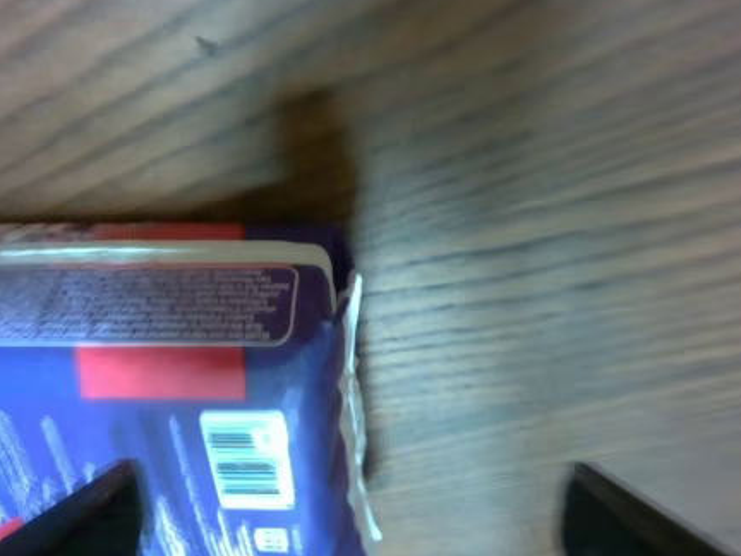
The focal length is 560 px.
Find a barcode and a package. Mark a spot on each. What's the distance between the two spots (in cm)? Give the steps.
Barcode: pixel (242, 435), depth: about 11.9 cm
Package: pixel (52, 349), depth: about 11.6 cm
Gap in the image plane: about 4.4 cm
Depth gap = 11.9 - 11.6 = 0.3 cm
Straight-line distance = sqrt(gap in the image plane^2 + depth gap^2) = sqrt(4.4^2 + 0.3^2) = 4.4 cm
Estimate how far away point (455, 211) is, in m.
0.15
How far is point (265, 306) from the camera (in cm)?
12.0
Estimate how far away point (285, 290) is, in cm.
12.4
